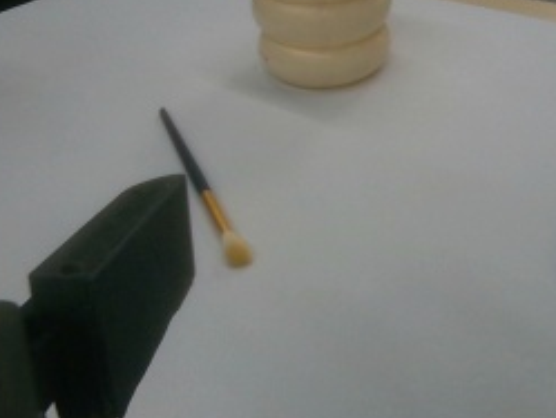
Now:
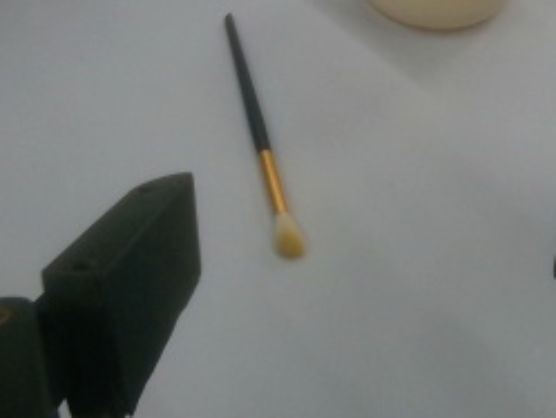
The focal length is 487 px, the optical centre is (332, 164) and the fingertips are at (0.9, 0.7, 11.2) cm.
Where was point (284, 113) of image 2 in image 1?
[218, 163]
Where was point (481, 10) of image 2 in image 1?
[368, 61]
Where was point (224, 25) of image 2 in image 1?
[159, 116]
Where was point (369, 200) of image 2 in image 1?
[304, 211]
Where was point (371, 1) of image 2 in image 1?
[278, 76]
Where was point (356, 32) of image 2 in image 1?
[271, 101]
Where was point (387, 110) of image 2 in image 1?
[307, 147]
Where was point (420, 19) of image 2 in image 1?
[319, 78]
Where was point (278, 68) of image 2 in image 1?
[208, 135]
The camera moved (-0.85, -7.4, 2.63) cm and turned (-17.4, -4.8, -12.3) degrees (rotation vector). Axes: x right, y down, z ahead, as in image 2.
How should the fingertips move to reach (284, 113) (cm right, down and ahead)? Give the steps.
Same point in image 1: (218, 163)
Lens distortion: small
Corrected for the turn = (218, 163) rotated by (17.4, 4.8, 12.3) degrees = (275, -9)
Disparity in y = -9 - 113 = -122 px
Pixels from centre = -9 - 164 = -173 px
Depth = (focal length * move down - pixels from centre * move ahead) / disparity = (487 * (-7.4) - (-173) * 2.63) / (-122) = (-3603.8 - (-454.99)) / (-122) = -3148.81 / (-122) = 25.8 cm
Right of the camera = (x - centre x) * depth / focal length = (284 - 332) * 25.8 / 487 = -2.5 cm
Down from the camera = (y - centre y) * depth / focal length = (113 - 164) * 25.8 / 487 = -2.7 cm
From the fingertips = (right, down, depth) - fingertips = (-2.5, -2.7, 25.8) - (0.9, 0.7, 11.2) = (-3.4, -3.4, 14.6) cm
Between the fingers? no
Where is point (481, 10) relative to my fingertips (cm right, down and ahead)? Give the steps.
Same point in image 1: (368, 61)
Lens distortion: small
Corrected for the turn = (368, 61) rotated by (17.4, 4.8, 12.3) degrees = (458, -94)
Disparity in y = -94 - 10 = -104 px
Pixels from centre = -94 - 164 = -258 px
Depth = (focal length * move down - pixels from centre * move ahead) / disparity = (487 * (-7.4) - (-258) * 2.63) / (-104) = (-3603.8 - (-678.54)) / (-104) = -2925.26 / (-104) = 28.1 cm
Right of the camera = (x - centre x) * depth / focal length = (481 - 332) * 28.1 / 487 = 8.6 cm
Down from the camera = (y - centre y) * depth / focal length = (10 - 164) * 28.1 / 487 = -8.9 cm
From the fingertips = (right, down, depth) - fingertips = (8.6, -8.9, 28.1) - (0.9, 0.7, 11.2) = (7.7, -9.6, 16.9) cm
Between the fingers? no
